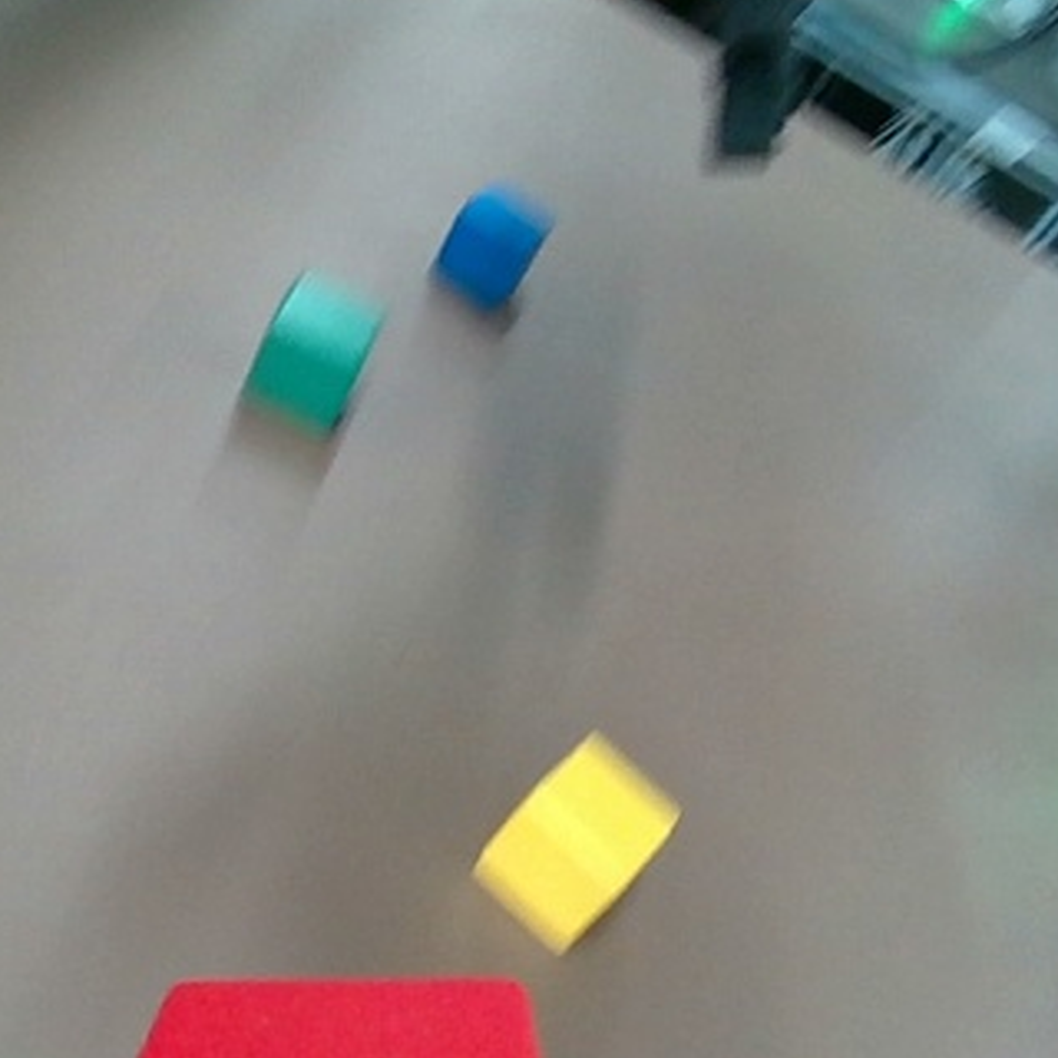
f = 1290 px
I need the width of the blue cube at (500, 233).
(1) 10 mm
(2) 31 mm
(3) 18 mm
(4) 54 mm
(4) 54 mm
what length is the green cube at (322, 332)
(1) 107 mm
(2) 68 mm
(2) 68 mm
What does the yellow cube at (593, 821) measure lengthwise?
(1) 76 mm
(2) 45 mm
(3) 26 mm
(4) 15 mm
(1) 76 mm
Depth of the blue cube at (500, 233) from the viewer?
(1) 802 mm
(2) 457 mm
(1) 802 mm
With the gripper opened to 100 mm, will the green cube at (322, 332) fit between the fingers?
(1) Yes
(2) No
(1) Yes
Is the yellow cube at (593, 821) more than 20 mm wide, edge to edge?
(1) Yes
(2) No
(1) Yes
